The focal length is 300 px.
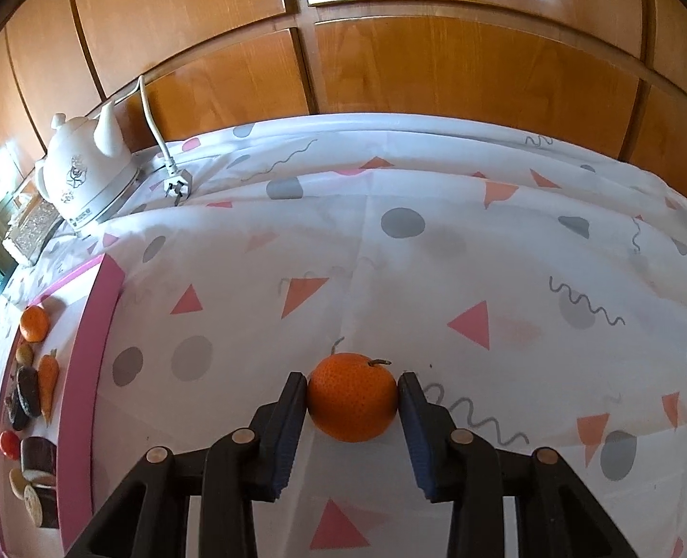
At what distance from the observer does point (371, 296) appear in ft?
0.556

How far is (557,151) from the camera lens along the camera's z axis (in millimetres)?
231

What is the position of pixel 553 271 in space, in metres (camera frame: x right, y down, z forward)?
(0.140, -0.008, 0.162)

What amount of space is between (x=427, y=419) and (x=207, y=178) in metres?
0.330

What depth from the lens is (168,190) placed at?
278mm

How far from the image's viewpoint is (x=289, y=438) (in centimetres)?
7.8

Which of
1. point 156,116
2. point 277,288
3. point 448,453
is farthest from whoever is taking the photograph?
point 156,116

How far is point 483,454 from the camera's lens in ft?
0.197

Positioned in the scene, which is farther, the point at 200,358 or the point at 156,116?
the point at 156,116

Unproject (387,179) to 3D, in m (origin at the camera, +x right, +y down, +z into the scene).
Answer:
(0.031, -0.072, 0.203)

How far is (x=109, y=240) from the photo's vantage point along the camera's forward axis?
249mm

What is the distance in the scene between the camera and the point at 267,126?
309mm

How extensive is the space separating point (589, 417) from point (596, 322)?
6.5 centimetres

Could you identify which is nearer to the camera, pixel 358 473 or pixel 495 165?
pixel 358 473

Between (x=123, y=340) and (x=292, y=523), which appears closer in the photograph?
(x=292, y=523)

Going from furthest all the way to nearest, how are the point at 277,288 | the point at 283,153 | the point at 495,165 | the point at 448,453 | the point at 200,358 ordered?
1. the point at 283,153
2. the point at 495,165
3. the point at 277,288
4. the point at 200,358
5. the point at 448,453

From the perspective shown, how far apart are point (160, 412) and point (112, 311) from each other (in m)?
0.111

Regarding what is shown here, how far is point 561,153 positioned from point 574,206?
0.377 feet

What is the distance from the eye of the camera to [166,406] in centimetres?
13.7

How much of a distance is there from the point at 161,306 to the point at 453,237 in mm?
211

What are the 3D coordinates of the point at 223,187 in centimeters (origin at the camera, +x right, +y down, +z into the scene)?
(-12.2, -9.5, 27.5)

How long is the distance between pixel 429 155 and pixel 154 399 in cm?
28.8

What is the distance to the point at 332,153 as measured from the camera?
0.270 m
